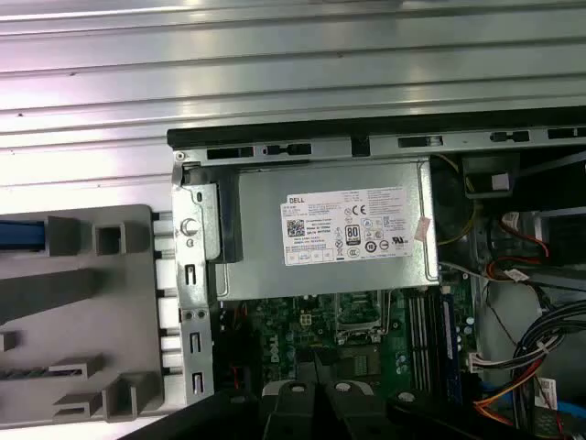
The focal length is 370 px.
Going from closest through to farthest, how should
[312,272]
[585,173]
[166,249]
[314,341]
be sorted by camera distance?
[312,272], [585,173], [314,341], [166,249]

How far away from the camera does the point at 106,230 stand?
1.112ft

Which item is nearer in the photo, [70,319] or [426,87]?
[70,319]

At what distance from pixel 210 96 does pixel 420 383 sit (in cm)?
36.1

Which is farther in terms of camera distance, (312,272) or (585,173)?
(585,173)

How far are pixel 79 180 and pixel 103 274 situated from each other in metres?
0.102

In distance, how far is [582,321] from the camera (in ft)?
0.960

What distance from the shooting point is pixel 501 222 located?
31.7cm

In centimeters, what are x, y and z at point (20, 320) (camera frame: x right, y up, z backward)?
(-27.0, -9.6, -35.9)

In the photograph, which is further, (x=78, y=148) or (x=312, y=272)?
(x=78, y=148)

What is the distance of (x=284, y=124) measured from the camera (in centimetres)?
20.9

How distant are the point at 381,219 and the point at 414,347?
0.638 feet

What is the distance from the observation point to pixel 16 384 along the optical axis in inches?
14.02

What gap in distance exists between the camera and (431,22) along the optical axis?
39.4 centimetres

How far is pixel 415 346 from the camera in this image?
1.165 ft

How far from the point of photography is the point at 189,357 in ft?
0.660

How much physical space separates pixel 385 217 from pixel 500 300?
0.244 meters

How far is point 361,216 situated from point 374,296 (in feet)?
0.531

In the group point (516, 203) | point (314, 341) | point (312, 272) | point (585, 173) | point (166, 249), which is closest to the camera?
point (312, 272)

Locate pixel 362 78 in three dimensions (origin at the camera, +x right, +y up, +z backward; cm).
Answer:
(7.7, 15.6, -38.9)

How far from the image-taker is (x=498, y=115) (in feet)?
0.699

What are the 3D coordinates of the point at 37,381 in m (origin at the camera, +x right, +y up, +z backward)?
(-0.251, -0.156, -0.356)

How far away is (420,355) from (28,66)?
0.502 meters
